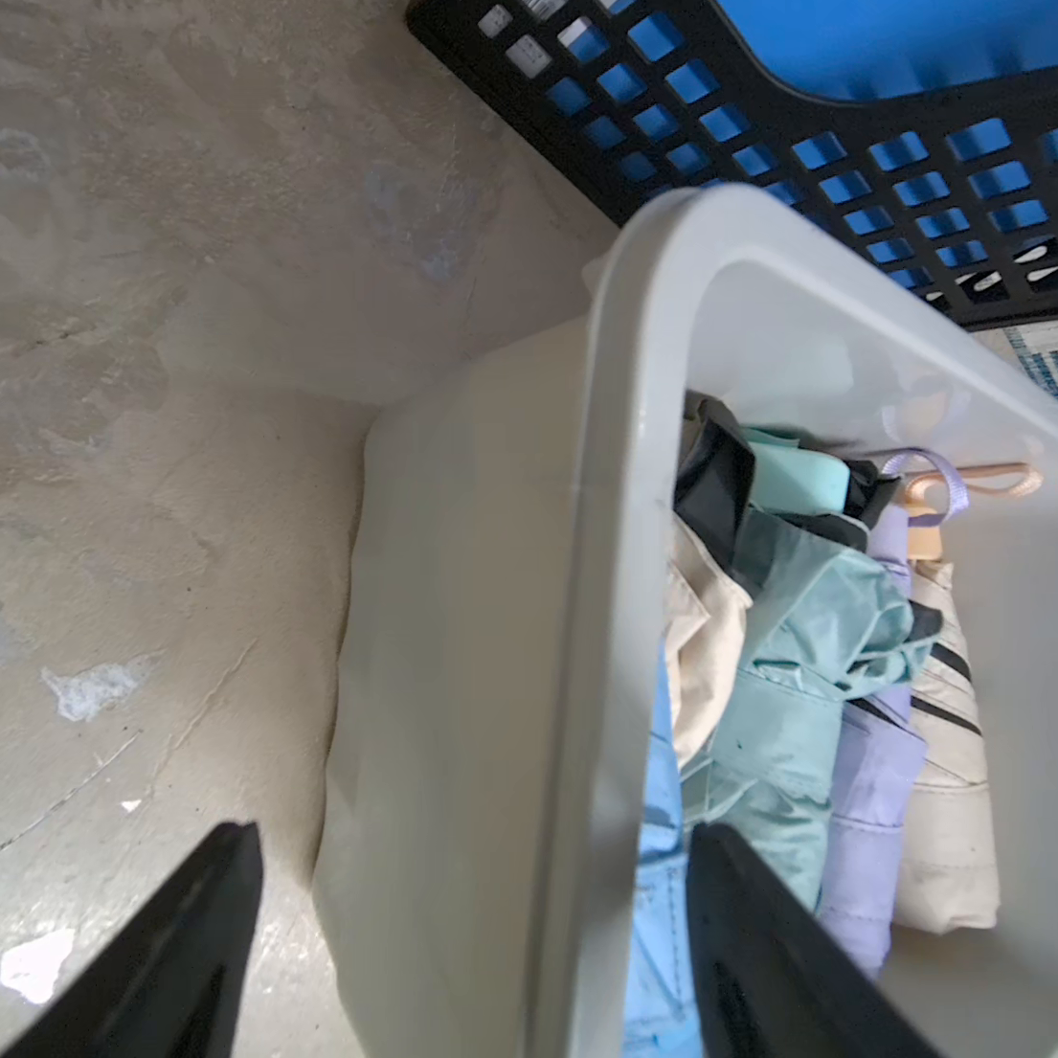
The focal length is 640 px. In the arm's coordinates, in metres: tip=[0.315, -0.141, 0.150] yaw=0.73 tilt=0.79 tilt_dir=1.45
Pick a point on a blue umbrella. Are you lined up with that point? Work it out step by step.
Blue umbrella: pixel (660, 876)
Spot straight below the gripper: (226, 670)
Error right in the picture ≈ 0.057 m
Error up in the picture ≈ -0.027 m
Picture right, in the arm's axes = (cos(yaw), sin(yaw)) = (cos(0.73), sin(0.73)) = (0.745, 0.667)
Picture up, in the arm's axes = (-sin(yaw), cos(yaw)) = (-0.667, 0.745)
Move = error right * picture right + error up * picture up = 0.057 * (0.745, 0.667) + (-0.027) * (-0.667, 0.745) = (0.060, 0.018) m
Target = tip + move = (0.315, -0.141) + (0.060, 0.018) = (0.375, -0.123) m
Length of the move = sqrt(0.060^2 + 0.018^2) = 0.063 m
Lined up (within 0.02 m)? 0.063 >= 0.02, so no
